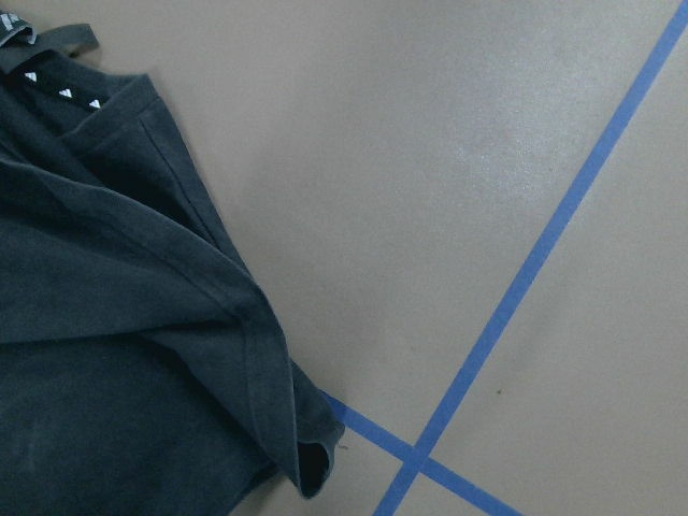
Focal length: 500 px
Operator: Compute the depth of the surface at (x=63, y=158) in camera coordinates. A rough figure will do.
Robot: 28 cm
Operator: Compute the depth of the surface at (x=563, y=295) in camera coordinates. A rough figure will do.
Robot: 29 cm
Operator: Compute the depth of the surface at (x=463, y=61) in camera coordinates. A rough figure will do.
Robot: 30 cm
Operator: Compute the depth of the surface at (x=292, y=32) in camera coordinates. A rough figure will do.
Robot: 30 cm
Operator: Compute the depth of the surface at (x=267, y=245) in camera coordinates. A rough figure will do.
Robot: 29 cm
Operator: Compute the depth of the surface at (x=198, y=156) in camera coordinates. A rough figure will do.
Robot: 29 cm
